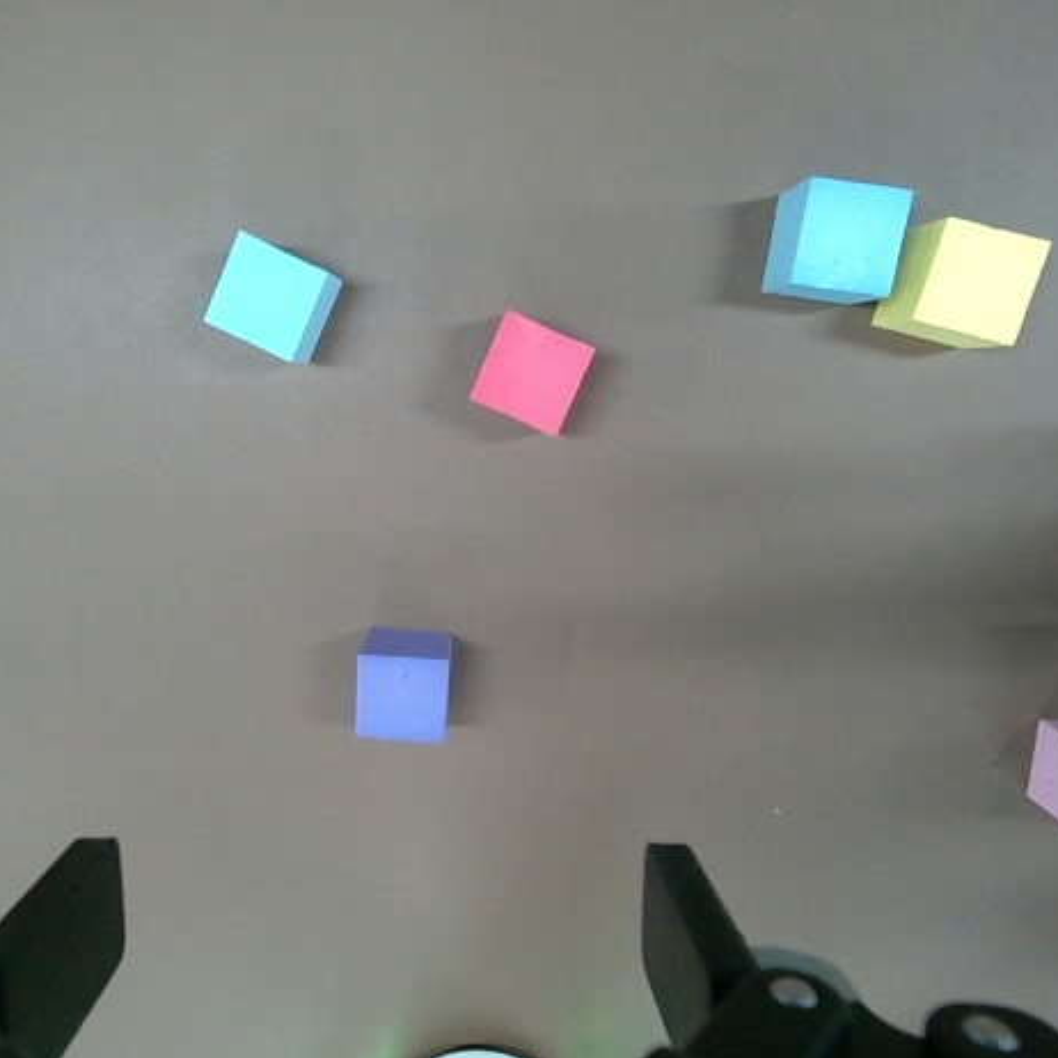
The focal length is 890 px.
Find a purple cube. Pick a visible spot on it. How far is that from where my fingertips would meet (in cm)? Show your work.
Where the fingertips would meet: pixel (382, 895), depth ≈ 16.4 cm
Purple cube: pixel (401, 683), depth ≈ 58.9 cm
Forward = object depth - fingertip depth = 58.9 - 16.4 = 42.5 cm
Right of the fingertips ≈ -1.3 cm
Down from the fingertips ≈ 2.0 cm
Total distance = sqrt(forward^2 + right^2 + down^2) = sqrt(42.5^2 + (-1.3)^2 + 2.0^2) = 42.6 cm
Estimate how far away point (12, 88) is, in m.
0.581
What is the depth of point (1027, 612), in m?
0.615
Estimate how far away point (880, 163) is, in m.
0.561
